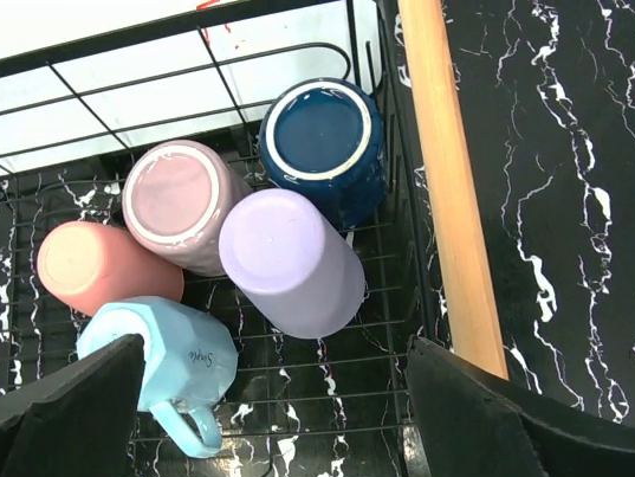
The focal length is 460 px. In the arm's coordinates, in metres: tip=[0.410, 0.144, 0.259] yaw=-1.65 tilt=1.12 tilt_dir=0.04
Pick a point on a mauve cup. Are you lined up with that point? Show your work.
Mauve cup: at (181, 192)
Going straight down, the gripper lands at: (348, 379)
Offset right in the picture ≈ -0.097 m
Offset up in the picture ≈ 0.125 m
Picture right, in the arm's axes = (cos(yaw), sin(yaw)) = (cos(-1.65), sin(-1.65)) = (-0.079, -0.997)
Picture up, in the arm's axes = (-sin(yaw), cos(yaw)) = (0.997, -0.079)
Move = offset right × picture right + offset up × picture up = -0.097 × (-0.079, -0.997) + 0.125 × (0.997, -0.079) = (0.132, 0.087) m
Goal = tip + move = (0.410, 0.144) + (0.132, 0.087) = (0.542, 0.231) m
Length of the move = √(0.132² + 0.087²) = 0.158 m
Lined up (within 0.02 m)? 0.158 ≥ 0.02, so no
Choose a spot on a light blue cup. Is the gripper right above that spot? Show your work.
Light blue cup: at (189, 352)
Going straight down, the gripper lands at: (348, 379)
Offset right in the picture ≈ -0.091 m
Offset up in the picture ≈ 0.015 m
Picture right, in the arm's axes = (cos(yaw), sin(yaw)) = (cos(-1.65), sin(-1.65)) = (-0.079, -0.997)
Picture up, in the arm's axes = (-sin(yaw), cos(yaw)) = (0.997, -0.079)
Move = offset right × picture right + offset up × picture up = -0.091 × (-0.079, -0.997) + 0.015 × (0.997, -0.079) = (0.022, 0.090) m
Goal = tip + move = (0.410, 0.144) + (0.022, 0.090) = (0.432, 0.234) m
Length of the move = √(0.022² + 0.090²) = 0.093 m
Lined up (within 0.02 m)? 0.093 ≥ 0.02, so no
